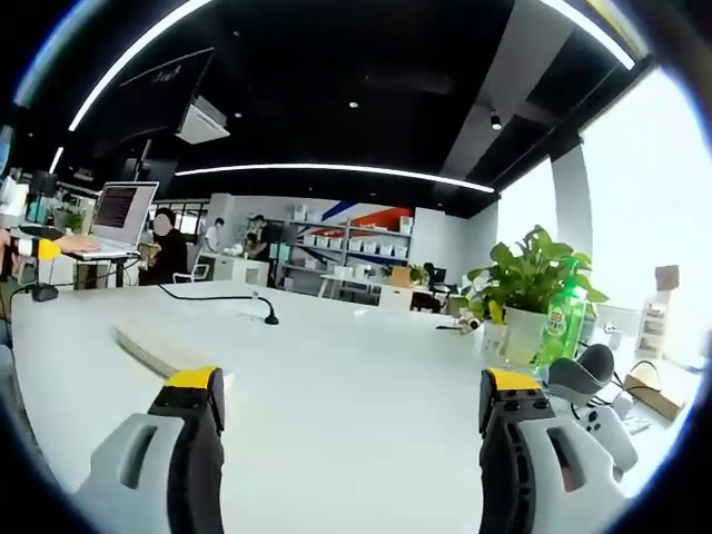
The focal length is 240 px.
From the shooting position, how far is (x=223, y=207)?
4.848 metres

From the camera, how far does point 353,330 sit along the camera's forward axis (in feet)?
2.054

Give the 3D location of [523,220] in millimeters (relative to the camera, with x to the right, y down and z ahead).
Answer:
(2451, -649, 2687)

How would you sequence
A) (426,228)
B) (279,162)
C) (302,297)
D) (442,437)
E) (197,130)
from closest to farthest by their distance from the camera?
(442,437), (302,297), (197,130), (279,162), (426,228)

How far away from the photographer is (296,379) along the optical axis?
30.8 cm

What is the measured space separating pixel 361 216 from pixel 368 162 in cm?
145.7

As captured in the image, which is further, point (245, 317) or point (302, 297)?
point (302, 297)

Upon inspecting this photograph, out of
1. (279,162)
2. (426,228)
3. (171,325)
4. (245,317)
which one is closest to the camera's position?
(171,325)

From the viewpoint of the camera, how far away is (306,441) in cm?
18.1

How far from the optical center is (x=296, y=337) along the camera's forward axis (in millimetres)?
497

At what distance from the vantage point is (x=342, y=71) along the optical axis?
1.783 metres

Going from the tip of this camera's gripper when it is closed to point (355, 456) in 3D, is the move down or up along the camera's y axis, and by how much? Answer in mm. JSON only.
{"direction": "down", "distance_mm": 125}

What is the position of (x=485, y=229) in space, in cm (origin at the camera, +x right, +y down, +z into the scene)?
(255.7, -69.8, 398.5)

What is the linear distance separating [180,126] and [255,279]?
3529mm

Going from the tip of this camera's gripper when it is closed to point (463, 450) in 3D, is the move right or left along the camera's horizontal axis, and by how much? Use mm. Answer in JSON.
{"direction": "right", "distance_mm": 106}

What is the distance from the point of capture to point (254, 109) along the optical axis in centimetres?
246.5

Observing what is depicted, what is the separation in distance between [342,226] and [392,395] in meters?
4.984

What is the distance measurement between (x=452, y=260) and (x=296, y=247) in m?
3.519

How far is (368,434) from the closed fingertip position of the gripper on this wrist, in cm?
14.8

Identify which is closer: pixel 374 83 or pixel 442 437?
pixel 442 437

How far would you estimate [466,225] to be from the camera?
4912 mm

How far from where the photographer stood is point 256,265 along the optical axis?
3744 mm

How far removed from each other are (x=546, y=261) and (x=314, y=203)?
5326mm

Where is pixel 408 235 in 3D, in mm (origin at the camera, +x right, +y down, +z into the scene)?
(1204, -661, 4950)

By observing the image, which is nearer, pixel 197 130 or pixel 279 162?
pixel 197 130

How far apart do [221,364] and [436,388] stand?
13.38 inches

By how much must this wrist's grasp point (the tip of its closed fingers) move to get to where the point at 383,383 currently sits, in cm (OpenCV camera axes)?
(3.6, 13.1, 20.9)
